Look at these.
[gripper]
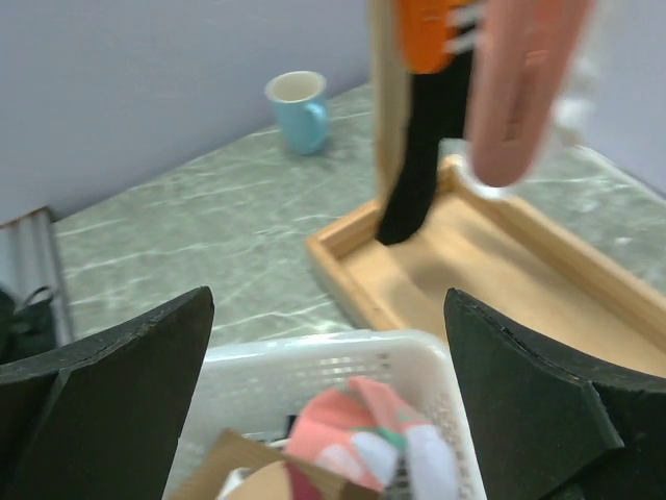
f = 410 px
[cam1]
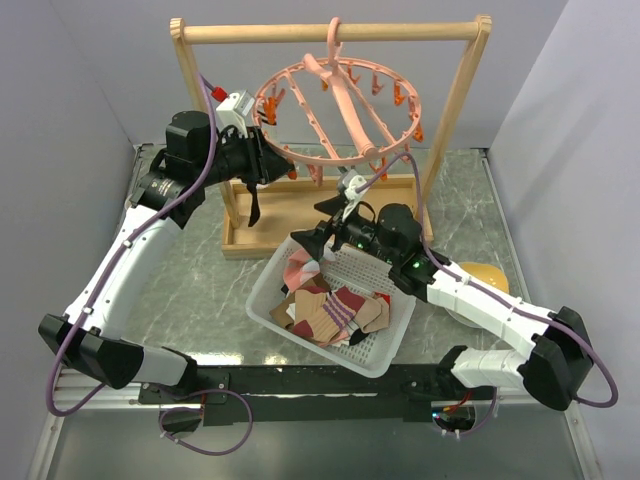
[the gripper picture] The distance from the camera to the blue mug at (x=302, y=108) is 22.5 inches.
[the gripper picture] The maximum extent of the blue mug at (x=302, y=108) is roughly 4.8 inches.
